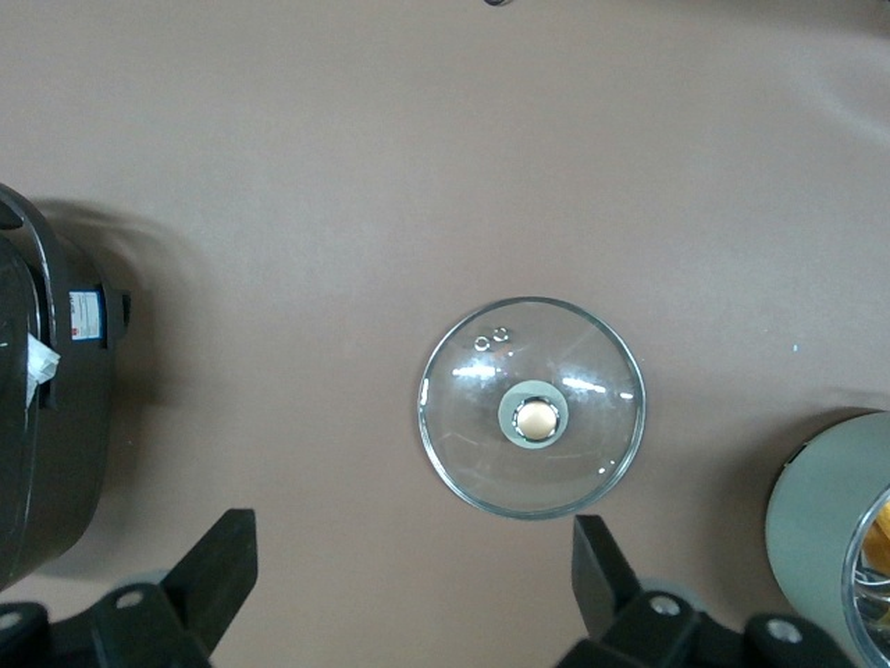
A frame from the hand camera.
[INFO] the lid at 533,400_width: 24.1cm
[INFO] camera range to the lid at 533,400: 52.6cm
